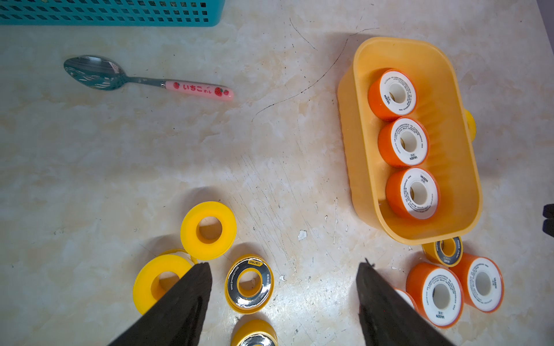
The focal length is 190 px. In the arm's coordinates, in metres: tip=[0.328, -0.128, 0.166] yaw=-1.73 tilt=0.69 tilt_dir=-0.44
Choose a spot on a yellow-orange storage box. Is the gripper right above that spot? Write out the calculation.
Yellow-orange storage box: pixel (354, 156)
Spot straight below the gripper: (252, 234)
Gap right in the image ≈ 0.126 m
Gap up in the image ≈ 0.091 m
Image right, in the arm's axes = (cos(yaw), sin(yaw)) = (cos(-1.73), sin(-1.73)) = (-0.159, -0.987)
Image up, in the arm's axes = (-sin(yaw), cos(yaw)) = (0.987, -0.159)
Move = gap right * image right + gap up * image up = 0.126 * (-0.159, -0.987) + 0.091 * (0.987, -0.159) = (0.070, -0.139) m
Goal = tip + move = (0.328, -0.128) + (0.070, -0.139) = (0.398, -0.267) m
Distance to move = sqrt(0.070^2 + (-0.139)^2) = 0.156 m
Lined up (within 0.02 m)? 0.156 >= 0.02, so no
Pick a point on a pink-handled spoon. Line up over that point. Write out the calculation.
Pink-handled spoon: pixel (150, 81)
Spot straight below the gripper: (252, 234)
Gap right in the image ≈ -0.127 m
Gap up in the image ≈ 0.172 m
Image right, in the arm's axes = (cos(yaw), sin(yaw)) = (cos(-1.73), sin(-1.73)) = (-0.159, -0.987)
Image up, in the arm's axes = (-sin(yaw), cos(yaw)) = (0.987, -0.159)
Move = gap right * image right + gap up * image up = -0.127 * (-0.159, -0.987) + 0.172 * (0.987, -0.159) = (0.190, 0.098) m
Goal = tip + move = (0.328, -0.128) + (0.190, 0.098) = (0.518, -0.030) m
Distance to move = sqrt(0.190^2 + 0.098^2) = 0.214 m
Lined up before the move (within 0.02 m)? 0.214 >= 0.02, so no
